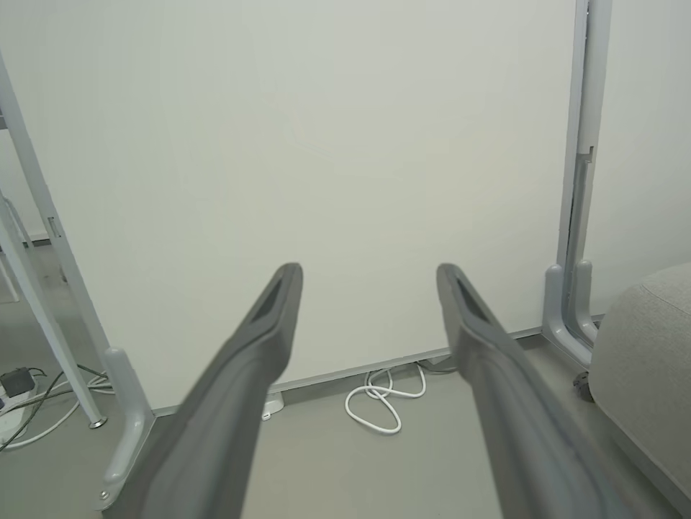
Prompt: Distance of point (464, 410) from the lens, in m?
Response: Around 0.739 meters.

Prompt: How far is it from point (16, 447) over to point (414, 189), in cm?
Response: Around 108.5 centimeters.

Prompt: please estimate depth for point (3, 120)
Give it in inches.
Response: Around 22.4 inches.

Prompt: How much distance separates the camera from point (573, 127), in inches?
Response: Around 25.8 inches.

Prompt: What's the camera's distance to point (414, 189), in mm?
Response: Around 671 millimeters.

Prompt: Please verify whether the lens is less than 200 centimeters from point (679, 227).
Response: Yes.

